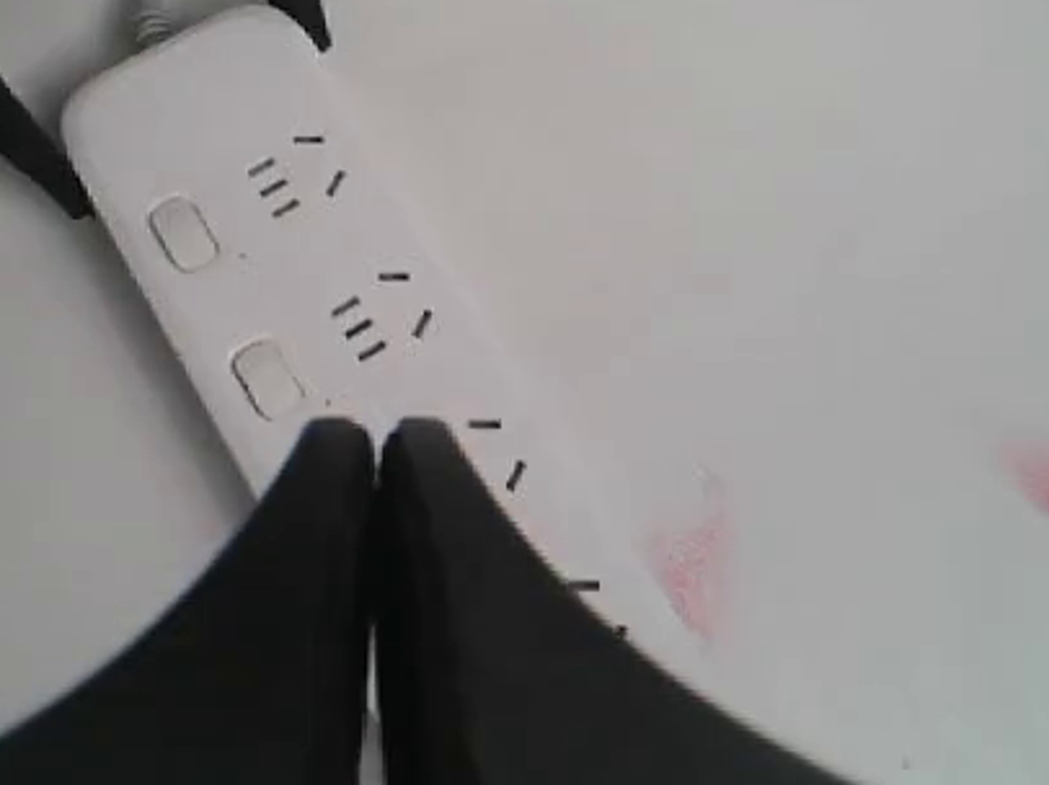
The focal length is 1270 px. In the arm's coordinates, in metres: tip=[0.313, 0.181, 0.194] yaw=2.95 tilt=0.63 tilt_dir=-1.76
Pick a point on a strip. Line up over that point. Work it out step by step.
Strip: at (313, 277)
Spot straight below the gripper: (345, 577)
Gap right in the picture ≈ -0.009 m
Gap up in the picture ≈ 0.069 m
Picture right, in the arm's axes = (cos(yaw), sin(yaw)) = (cos(2.95), sin(2.95)) = (-0.982, 0.190)
Picture up, in the arm's axes = (-sin(yaw), cos(yaw)) = (-0.190, -0.982)
Move = gap right × picture right + gap up × picture up = -0.009 × (-0.982, 0.190) + 0.069 × (-0.190, -0.982) = (-0.004, -0.069) m
New position = tip + move = (0.313, 0.181) + (-0.004, -0.069) = (0.309, 0.112) m
Distance to move = √((-0.004)² + (-0.069)²) = 0.069 m
Lined up before moving (within 0.02 m)? 0.069 ≥ 0.02, so no
